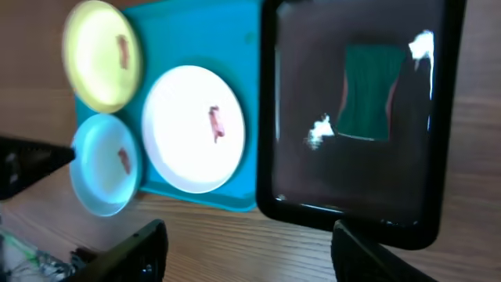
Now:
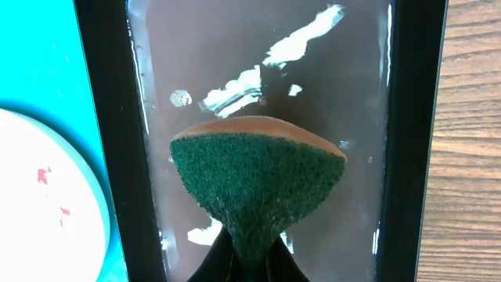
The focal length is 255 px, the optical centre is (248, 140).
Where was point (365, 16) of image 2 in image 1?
[428, 16]
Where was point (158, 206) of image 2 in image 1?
[277, 135]
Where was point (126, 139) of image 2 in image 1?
[270, 87]
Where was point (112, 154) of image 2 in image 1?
[263, 92]
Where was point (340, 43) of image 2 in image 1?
[410, 33]
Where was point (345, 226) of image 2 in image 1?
[405, 158]
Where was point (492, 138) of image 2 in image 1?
out of view
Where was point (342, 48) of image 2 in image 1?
[411, 36]
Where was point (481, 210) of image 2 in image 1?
out of view
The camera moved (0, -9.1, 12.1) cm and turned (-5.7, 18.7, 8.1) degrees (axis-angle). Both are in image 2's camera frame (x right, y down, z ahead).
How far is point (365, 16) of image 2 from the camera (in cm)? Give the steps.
Match in image 1: (428, 16)
Lens distortion: small
With the camera's turn undone = (428, 16) rotated by (5.7, -18.7, -8.1) degrees = (312, -13)
Parallax in x = 312 - 365 = -53 px
Pixels from centre = 312 - 248 = 64 px
Depth = (focal length * move right - pixels from centre * move ahead) / parallax = (255 * 0 - 64 * 12.1) / (-53) = (0 - 774.4) / (-53) = -774.4 / (-53) = 14.6 cm
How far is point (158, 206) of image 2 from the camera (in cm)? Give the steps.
Match in image 1: (277, 135)
Lens distortion: small
With the camera's turn undone = (277, 135) rotated by (5.7, -18.7, -8.1) degrees = (190, 111)
Parallax in y = 111 - 206 = -95 px
Pixels from centre = 111 - 140 = -29 px
Depth = (focal length * move down - pixels from centre * move ahead) / parallax = (255 * (-9.1) - (-29) * 12.1) / (-95) = (-2320.5 - (-350.9)) / (-95) = -1969.6 / (-95) = 20.7 cm
